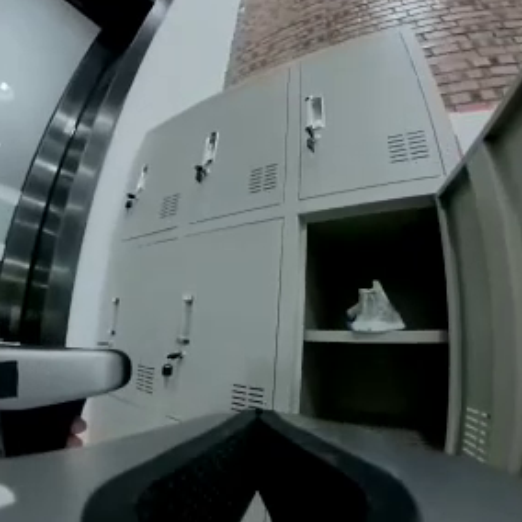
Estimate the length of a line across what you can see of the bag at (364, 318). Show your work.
Physical span ≈ 8.0 cm
Edges: (350, 328), (390, 303)
Span in pixels = √((390 - 350)² + (328 - 303)²) = 47 px
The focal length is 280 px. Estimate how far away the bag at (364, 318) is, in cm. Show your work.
Distance from the camera = focal length × physical span / span in pixels = 280 × 8.0 / 47 = 47.7 cm
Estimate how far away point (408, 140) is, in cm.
43.8
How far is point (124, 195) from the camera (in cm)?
85.9
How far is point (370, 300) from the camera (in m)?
0.45
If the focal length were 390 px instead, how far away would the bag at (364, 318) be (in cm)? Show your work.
Distance from the camera = focal length × physical span / span in pixels = 390 × 8.0 / 47 = 66.4 cm
